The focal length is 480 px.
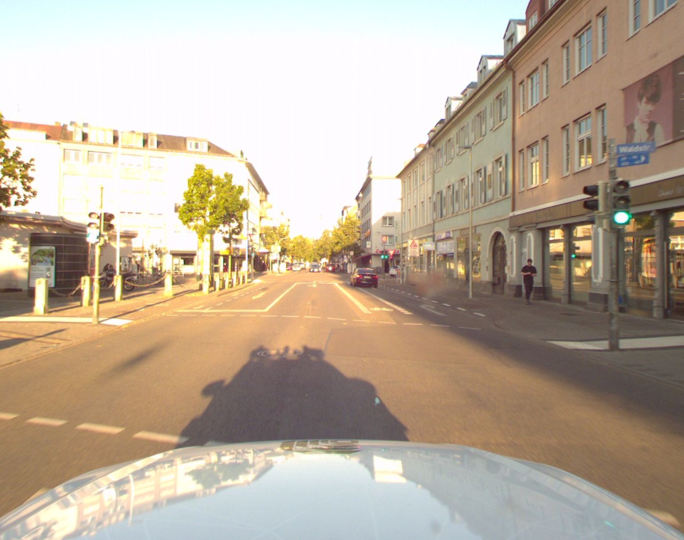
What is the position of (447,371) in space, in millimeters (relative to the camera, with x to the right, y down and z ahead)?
(1480, 1415, 7035)

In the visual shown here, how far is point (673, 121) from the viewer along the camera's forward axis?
13.1 m

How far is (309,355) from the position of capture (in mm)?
7821

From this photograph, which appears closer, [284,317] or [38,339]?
[38,339]

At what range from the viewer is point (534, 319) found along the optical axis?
46.0ft

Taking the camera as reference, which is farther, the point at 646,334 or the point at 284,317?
the point at 284,317

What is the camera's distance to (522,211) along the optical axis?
22.2 m

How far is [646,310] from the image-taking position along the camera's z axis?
1604cm

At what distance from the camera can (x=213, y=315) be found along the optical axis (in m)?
14.6

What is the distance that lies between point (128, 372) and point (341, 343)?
3.75 meters

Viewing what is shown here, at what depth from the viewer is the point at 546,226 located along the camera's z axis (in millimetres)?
20136

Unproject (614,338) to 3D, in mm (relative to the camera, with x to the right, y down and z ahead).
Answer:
(5708, 1422, 10658)

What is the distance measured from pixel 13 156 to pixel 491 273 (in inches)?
910

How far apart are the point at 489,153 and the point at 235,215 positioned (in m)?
18.2

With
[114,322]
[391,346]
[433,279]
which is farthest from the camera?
[433,279]

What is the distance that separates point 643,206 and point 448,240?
20.6 m

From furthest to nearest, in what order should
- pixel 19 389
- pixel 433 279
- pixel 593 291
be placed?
pixel 433 279
pixel 593 291
pixel 19 389

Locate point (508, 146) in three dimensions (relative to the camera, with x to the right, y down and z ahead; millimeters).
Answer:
(8020, -5986, 24021)

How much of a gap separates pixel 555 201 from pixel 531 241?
2.50 m

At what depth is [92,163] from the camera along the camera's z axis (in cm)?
5919

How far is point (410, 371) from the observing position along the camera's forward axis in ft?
22.8

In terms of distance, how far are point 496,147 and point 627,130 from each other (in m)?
10.9

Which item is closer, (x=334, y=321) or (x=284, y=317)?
(x=334, y=321)
